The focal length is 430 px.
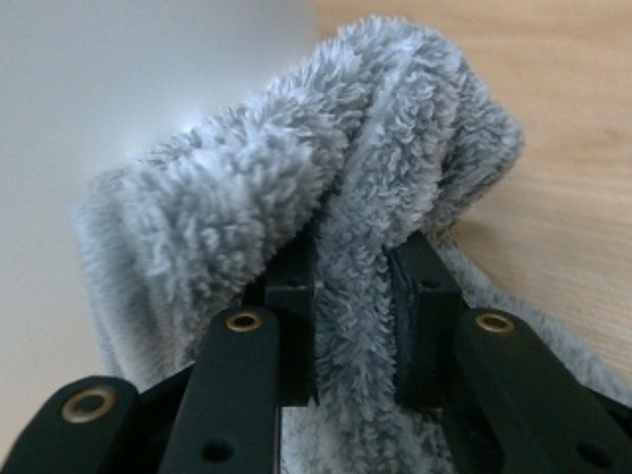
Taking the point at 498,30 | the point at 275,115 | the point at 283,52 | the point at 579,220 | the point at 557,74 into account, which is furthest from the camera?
the point at 283,52

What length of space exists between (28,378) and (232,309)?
0.174m

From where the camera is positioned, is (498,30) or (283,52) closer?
(498,30)

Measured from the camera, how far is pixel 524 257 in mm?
144

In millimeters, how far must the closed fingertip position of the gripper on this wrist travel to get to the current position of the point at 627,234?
96

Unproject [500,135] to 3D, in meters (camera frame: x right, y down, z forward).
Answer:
(0.040, -0.022, 0.094)

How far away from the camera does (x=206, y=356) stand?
0.063 m

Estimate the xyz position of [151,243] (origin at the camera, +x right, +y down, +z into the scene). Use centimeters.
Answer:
(-3.1, 0.1, 8.0)

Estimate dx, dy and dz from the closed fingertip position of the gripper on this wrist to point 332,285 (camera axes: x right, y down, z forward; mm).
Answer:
(-2, 3, -25)

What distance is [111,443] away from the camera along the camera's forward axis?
5.0 cm

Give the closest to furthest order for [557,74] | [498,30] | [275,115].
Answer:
[275,115], [557,74], [498,30]

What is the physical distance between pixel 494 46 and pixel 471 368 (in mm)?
178

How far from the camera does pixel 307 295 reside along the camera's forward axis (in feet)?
0.248

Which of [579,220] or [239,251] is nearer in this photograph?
[239,251]

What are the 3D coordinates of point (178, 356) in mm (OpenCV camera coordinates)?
(-29, 25, 90)

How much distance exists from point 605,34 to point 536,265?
0.110m

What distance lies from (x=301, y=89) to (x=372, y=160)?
0.020m

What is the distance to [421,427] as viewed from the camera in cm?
8.3

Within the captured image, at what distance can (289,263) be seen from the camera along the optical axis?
0.083 m

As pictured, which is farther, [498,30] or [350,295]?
[498,30]

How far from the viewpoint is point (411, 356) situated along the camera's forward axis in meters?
0.078

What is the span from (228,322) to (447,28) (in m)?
0.199

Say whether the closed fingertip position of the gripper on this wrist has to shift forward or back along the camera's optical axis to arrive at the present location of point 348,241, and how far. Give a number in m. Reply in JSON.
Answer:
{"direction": "back", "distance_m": 0.024}

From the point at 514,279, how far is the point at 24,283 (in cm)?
23.1

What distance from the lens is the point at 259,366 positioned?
61 mm

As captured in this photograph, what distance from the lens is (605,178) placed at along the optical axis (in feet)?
0.487

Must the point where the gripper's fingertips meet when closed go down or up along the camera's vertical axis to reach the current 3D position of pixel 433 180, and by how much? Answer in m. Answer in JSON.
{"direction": "up", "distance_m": 0.018}
